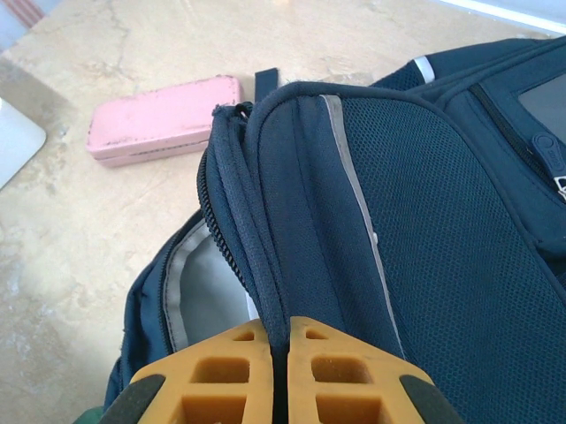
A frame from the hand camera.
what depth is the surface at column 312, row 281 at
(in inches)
Looks like 4.9 in.
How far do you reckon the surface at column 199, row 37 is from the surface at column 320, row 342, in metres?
0.428 m or so.
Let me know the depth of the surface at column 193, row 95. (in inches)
Its depth is about 13.6 in.
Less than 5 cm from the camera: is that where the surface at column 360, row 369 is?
Nope.
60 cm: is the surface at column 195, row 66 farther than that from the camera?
Nope.
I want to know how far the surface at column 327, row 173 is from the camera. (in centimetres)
13.6 cm.
